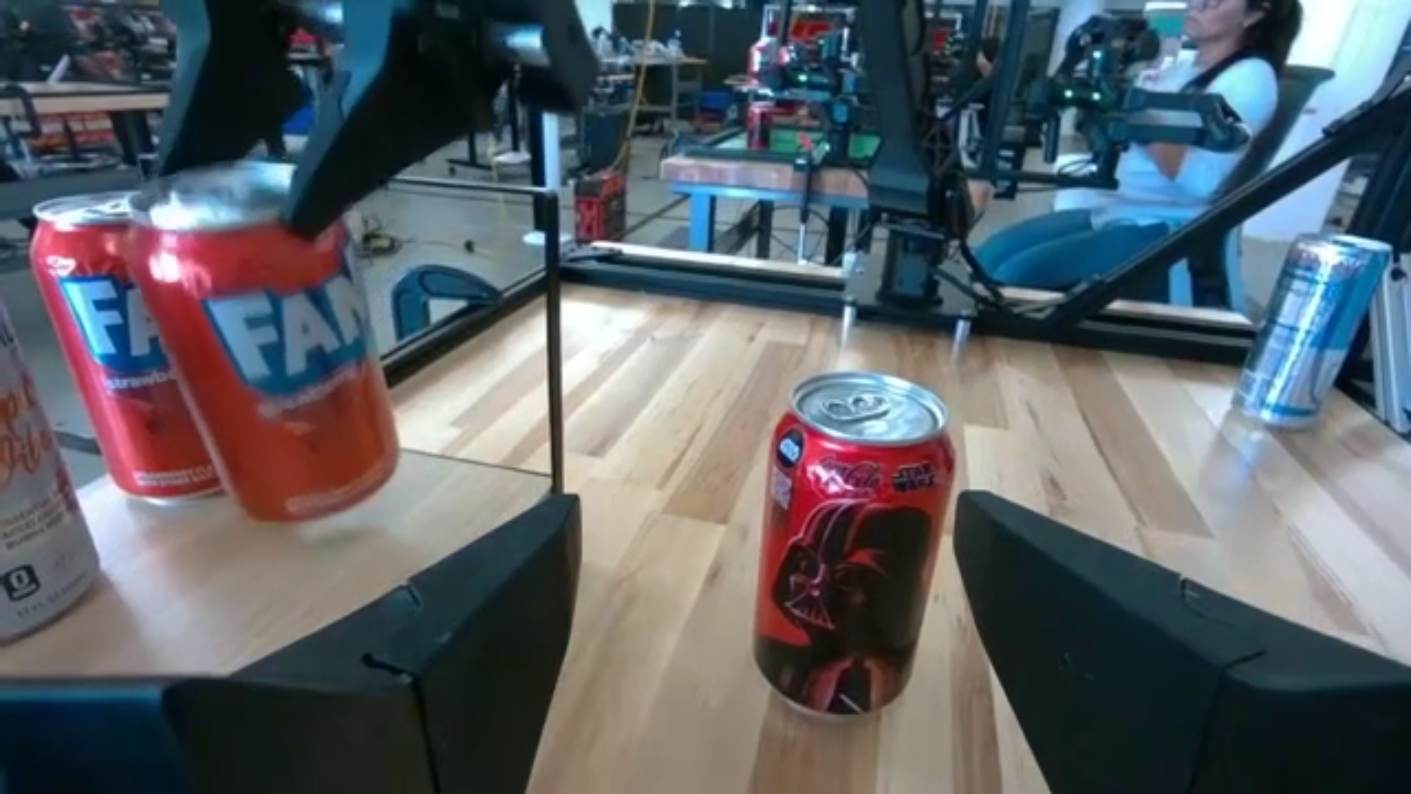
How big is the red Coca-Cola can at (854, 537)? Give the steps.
Real size ≈ 12.7 cm
Edges: (838, 712), (870, 374)
Size in pixels = √((870 - 838)² + (712 - 374)²) = 340 px
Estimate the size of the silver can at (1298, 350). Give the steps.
Real size ≈ 13.6 cm
Edges: (1267, 421), (1349, 236)
Size in pixels = √((1349 - 1267)² + (421 - 236)²) = 202 px
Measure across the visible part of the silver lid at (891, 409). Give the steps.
Real size ≈ 5.2 cm
Edges: (794, 409), (944, 409)
Size in pixels = 944 - 794 = 150 px
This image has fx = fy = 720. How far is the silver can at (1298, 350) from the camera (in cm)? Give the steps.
Distance from the camera = focal length × real size / size in pixels = 720 × 13.6 / 202 = 48.5 cm
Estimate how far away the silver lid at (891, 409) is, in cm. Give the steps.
Distance from the camera = focal length × real size / size in pixels = 720 × 5.2 / 150 = 25.0 cm
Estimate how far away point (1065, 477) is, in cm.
45.0
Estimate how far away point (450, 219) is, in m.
4.067
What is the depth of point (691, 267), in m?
0.801
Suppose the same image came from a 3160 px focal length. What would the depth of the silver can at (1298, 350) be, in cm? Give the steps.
Distance from the camera = focal length × real size / size in pixels = 3160 × 13.6 / 202 = 212.8 cm
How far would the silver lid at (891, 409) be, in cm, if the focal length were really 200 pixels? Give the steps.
Distance from the camera = focal length × real size / size in pixels = 200 × 5.2 / 150 = 6.9 cm
